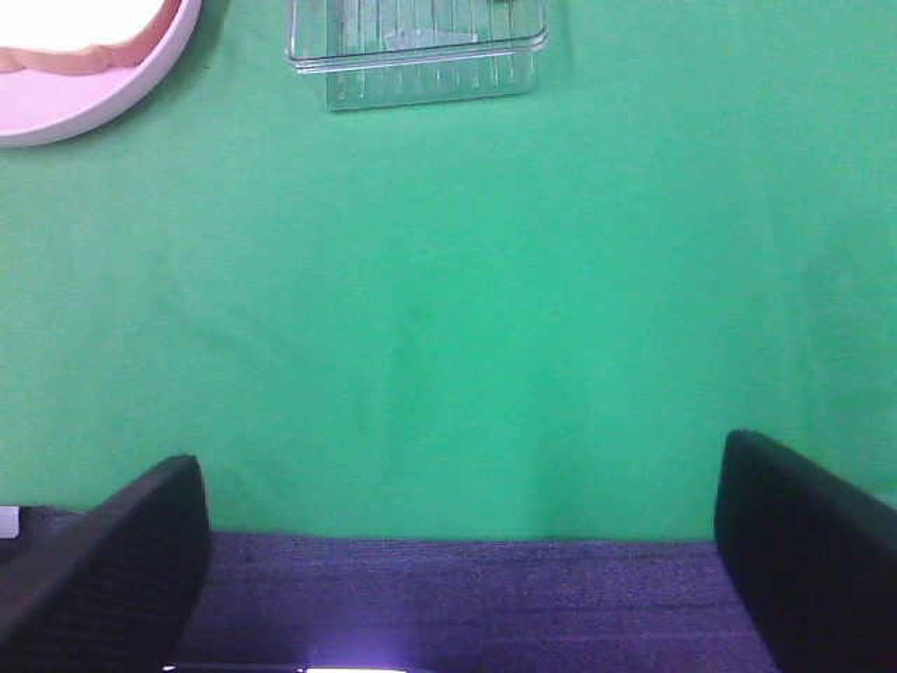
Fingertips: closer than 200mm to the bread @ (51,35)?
No.

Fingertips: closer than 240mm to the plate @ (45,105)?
No.

